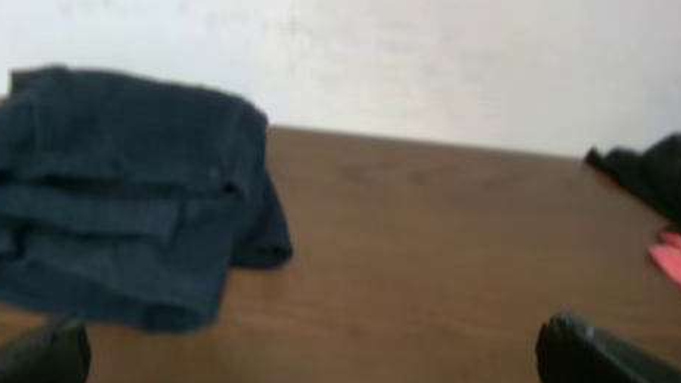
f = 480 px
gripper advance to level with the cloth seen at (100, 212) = 27 centimeters.
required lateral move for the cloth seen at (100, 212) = Left.
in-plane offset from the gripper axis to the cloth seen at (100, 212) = 18 centimeters left, 14 centimeters down.
